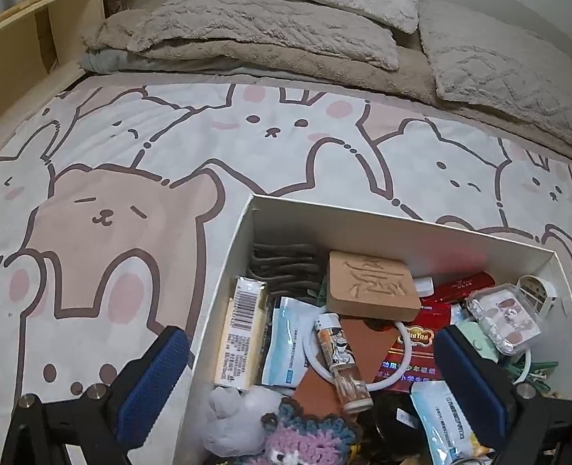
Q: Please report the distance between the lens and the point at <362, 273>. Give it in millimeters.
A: Approx. 230 millimeters
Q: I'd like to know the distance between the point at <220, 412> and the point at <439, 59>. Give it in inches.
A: Approx. 32.9 inches
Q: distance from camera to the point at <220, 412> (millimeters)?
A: Approx. 143 millimeters
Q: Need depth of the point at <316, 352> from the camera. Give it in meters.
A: Approx. 0.189 meters
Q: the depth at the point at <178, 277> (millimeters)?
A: Approx. 300 millimeters
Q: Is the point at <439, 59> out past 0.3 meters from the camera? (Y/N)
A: Y
